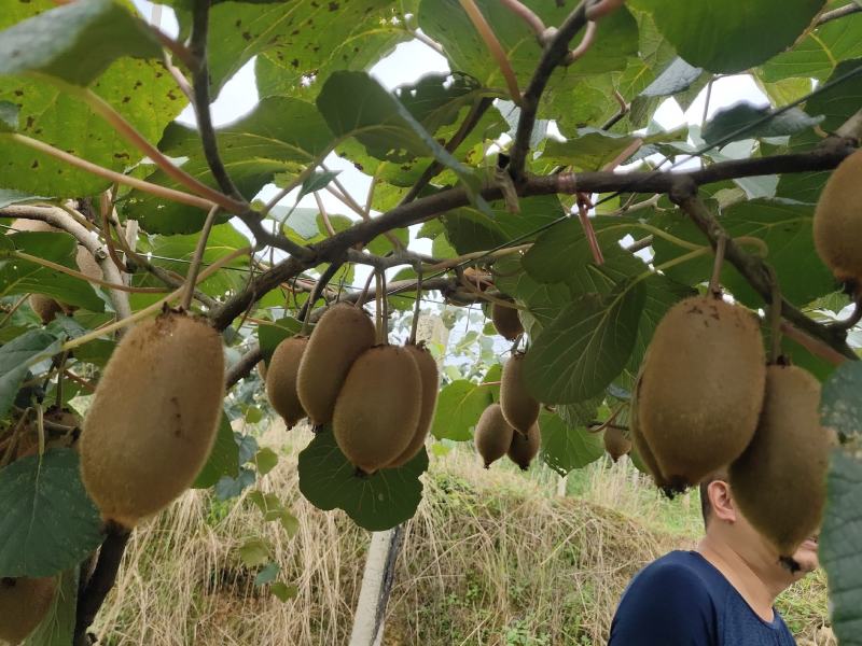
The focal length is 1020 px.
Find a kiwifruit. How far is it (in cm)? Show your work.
Pixel: (152, 416)
Opposite edges: (113, 519), (191, 317)
Size in pixels = sqrt((191 - 113)^2 + (519 - 317)^2) = 217 px
Physical size: about 7.7 cm
Depth = focal length * physical size / size in pixels = 1020 * 7.7 / 217 = 36.2 cm
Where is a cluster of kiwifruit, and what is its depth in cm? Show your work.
Pixel: (733, 419)
Opposite edges: (662, 320), (812, 533)
Size in pixels = sqrt((812 - 662)^2 + (533 - 320)^2) = 261 px
Physical size: about 9.0 cm
Depth = focal length * physical size / size in pixels = 1020 * 9.0 / 261 = 35.2 cm
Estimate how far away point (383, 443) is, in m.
0.431
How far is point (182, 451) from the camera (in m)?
0.362
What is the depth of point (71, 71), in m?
0.311
